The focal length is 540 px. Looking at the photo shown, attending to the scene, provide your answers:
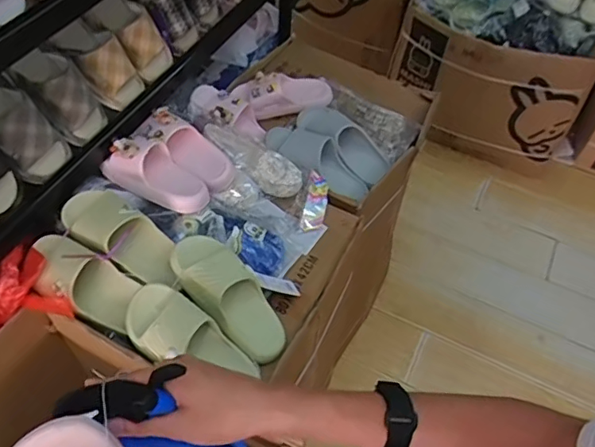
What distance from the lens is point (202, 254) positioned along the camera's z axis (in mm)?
852

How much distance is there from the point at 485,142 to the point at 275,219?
1390 mm

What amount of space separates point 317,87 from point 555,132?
1122 mm

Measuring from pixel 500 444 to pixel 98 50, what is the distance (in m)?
0.87

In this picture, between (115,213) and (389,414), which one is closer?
(389,414)

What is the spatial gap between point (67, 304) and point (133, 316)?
0.316 feet

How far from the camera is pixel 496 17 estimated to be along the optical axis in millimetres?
1938

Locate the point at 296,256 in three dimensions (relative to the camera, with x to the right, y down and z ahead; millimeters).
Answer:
(-2, 61, 990)

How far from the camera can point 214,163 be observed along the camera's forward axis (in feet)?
3.41

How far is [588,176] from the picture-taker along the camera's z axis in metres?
2.10

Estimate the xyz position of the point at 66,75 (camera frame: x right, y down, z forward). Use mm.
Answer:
(-376, -240, 872)

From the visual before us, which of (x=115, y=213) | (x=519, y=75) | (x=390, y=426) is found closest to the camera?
(x=390, y=426)

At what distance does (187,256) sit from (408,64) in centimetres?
162.4

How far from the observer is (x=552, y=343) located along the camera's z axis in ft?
5.67

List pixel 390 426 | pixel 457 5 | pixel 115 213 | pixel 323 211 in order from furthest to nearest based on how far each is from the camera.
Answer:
pixel 457 5 > pixel 323 211 > pixel 115 213 > pixel 390 426

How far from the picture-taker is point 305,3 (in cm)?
238.4

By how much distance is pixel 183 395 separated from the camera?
17.44 inches

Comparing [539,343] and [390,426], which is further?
[539,343]

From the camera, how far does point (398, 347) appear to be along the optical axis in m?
1.73

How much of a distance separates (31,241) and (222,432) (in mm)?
602

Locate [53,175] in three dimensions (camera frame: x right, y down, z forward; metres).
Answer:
(-0.409, -0.081, 0.897)

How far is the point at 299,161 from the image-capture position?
1181mm
